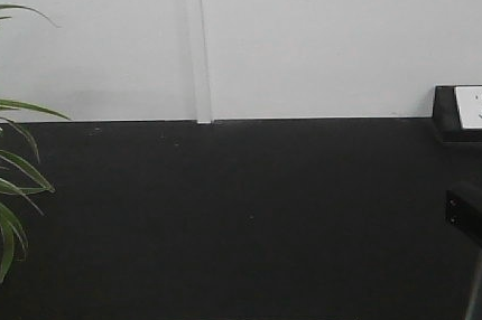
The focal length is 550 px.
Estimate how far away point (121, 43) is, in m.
0.986
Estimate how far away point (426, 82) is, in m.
1.024
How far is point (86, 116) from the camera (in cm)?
105.6
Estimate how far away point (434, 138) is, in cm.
99.1
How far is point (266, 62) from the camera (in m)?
1.008
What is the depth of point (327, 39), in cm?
99.1
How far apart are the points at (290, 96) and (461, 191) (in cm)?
76.2
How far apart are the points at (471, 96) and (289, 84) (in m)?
0.331
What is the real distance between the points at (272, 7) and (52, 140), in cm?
47.3
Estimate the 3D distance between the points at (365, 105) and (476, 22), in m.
0.251
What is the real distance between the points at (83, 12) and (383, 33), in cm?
53.2
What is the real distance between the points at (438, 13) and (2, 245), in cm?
76.2
